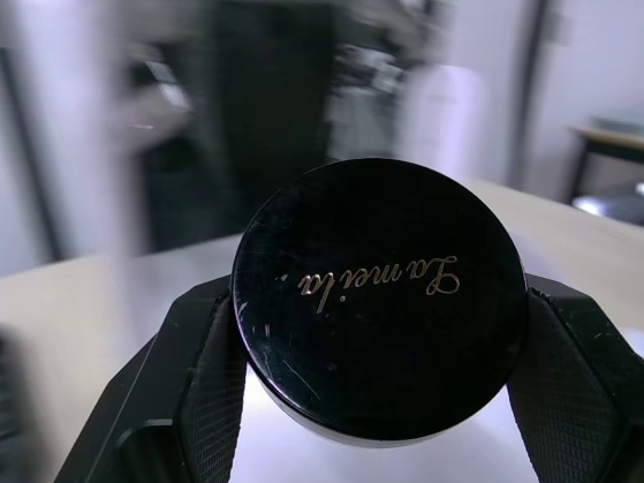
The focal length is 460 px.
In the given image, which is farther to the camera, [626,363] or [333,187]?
[333,187]

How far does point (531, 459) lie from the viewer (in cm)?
7.6

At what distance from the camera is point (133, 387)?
6.1 centimetres

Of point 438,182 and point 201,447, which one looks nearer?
point 201,447

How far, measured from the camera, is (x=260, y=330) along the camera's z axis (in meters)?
0.073

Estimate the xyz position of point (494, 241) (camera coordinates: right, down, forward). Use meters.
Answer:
(0.031, 0.000, 0.080)

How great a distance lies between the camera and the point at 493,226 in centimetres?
8.1

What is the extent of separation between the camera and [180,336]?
69 millimetres

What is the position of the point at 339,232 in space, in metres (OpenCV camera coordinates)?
(0.003, -0.002, 0.081)

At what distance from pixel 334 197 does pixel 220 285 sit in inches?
1.05

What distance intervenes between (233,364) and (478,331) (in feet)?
0.139

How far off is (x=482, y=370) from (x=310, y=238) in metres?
0.036

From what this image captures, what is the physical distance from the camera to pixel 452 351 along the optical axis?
7.3cm

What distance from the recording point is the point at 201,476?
63 millimetres

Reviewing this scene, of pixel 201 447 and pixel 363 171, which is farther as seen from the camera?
pixel 363 171

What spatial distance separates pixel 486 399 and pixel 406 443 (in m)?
0.014

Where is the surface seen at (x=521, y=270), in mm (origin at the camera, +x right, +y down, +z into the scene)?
(35, 5, 78)

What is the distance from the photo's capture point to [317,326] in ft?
0.242

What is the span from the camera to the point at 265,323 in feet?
0.242

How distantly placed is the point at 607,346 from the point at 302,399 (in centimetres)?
4.6
